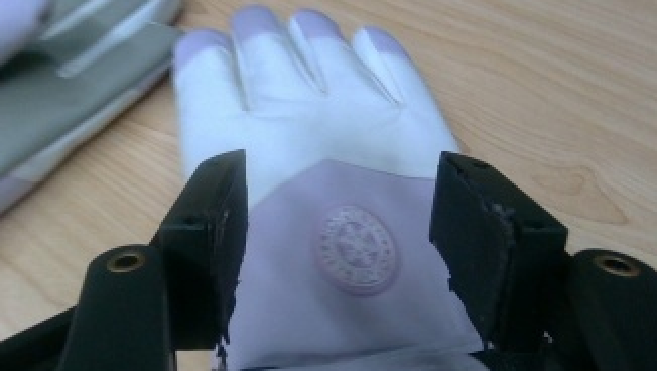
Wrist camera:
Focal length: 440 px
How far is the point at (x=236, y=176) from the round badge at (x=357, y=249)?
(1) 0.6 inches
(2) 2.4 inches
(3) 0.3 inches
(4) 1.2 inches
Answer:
2
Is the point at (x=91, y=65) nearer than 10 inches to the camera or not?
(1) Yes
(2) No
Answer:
1
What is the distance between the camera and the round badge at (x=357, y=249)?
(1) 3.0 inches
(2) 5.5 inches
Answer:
2
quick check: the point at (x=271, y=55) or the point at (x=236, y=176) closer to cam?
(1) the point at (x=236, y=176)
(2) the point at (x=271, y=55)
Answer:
1
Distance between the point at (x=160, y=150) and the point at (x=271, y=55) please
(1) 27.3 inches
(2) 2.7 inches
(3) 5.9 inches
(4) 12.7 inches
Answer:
2
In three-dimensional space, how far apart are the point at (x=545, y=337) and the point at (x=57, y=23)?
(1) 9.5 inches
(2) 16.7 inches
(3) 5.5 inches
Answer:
1
